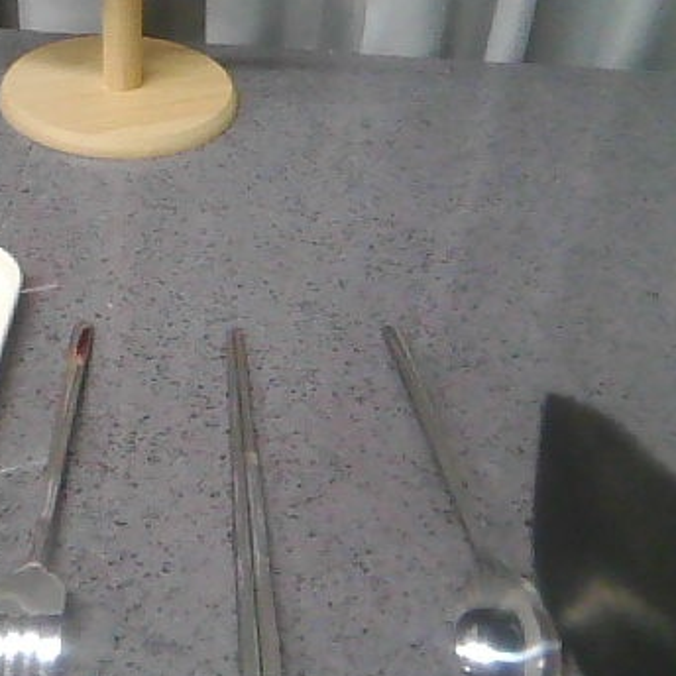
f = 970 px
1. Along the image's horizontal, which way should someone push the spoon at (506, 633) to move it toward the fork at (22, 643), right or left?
Left
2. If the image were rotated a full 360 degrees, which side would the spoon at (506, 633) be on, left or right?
Right
